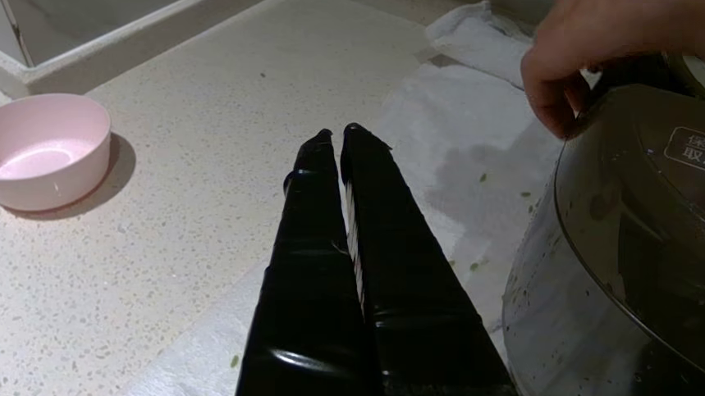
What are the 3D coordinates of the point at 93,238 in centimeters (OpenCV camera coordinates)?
(-20.4, 3.2, 39.4)

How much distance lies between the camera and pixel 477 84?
54.5 centimetres

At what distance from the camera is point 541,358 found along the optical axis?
0.819ft

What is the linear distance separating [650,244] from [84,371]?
1.038ft

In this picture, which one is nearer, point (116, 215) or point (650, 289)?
point (650, 289)

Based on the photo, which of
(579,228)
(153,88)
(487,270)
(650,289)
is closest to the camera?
(650,289)

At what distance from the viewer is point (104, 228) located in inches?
15.85

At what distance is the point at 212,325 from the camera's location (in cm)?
34.8

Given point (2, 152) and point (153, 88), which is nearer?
point (2, 152)

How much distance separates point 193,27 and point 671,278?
57.2cm

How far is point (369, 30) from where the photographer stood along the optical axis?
25.28 inches

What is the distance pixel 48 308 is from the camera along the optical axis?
13.79 inches

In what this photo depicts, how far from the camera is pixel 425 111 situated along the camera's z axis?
1.694 feet

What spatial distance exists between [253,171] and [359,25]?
0.291 m

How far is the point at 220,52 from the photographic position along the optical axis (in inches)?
23.31

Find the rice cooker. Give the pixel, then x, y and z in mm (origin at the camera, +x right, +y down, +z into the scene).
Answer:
(670, 266), at (100, 21, 177)

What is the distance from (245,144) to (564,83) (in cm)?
30.3

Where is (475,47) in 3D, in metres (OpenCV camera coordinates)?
(0.127, -0.158, 0.558)
